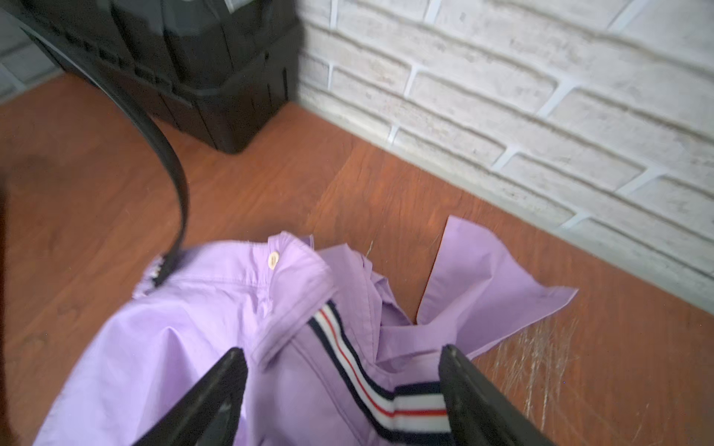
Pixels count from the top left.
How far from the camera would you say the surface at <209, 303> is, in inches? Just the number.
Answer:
7.2
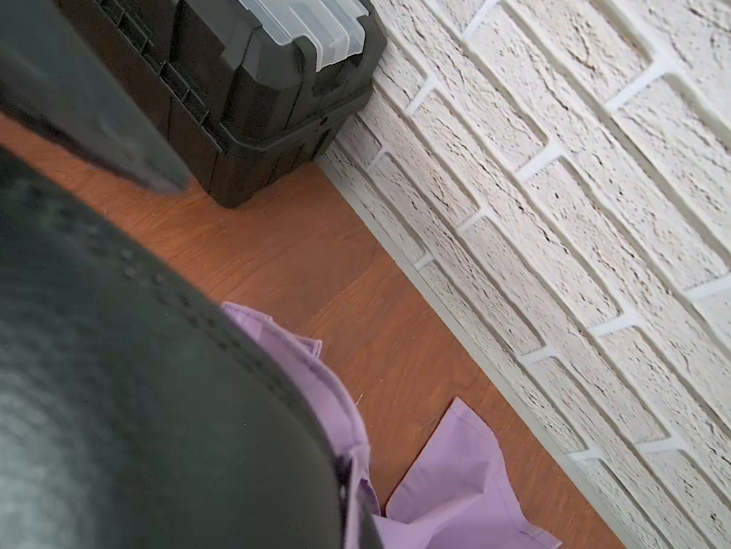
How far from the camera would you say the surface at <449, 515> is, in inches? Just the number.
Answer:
16.1
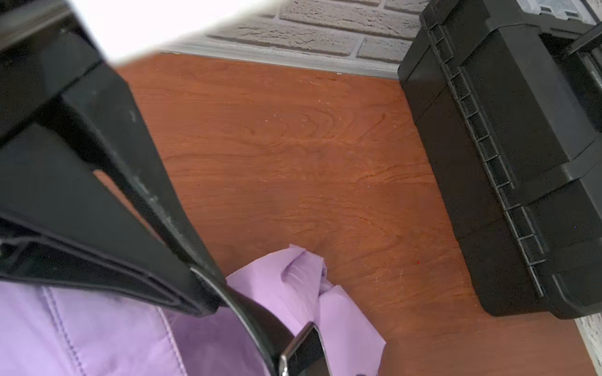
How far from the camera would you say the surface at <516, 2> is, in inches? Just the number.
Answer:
14.7
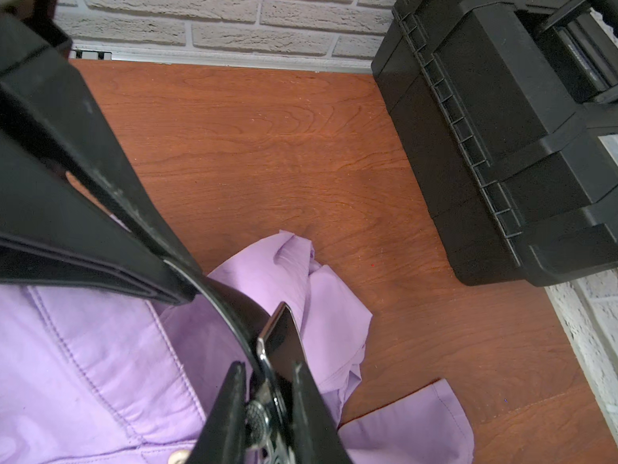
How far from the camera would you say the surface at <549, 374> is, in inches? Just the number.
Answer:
16.4
